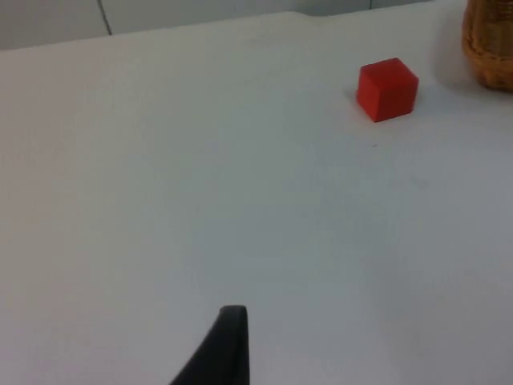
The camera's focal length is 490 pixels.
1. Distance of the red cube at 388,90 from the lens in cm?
54.4
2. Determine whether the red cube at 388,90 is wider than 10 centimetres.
No.
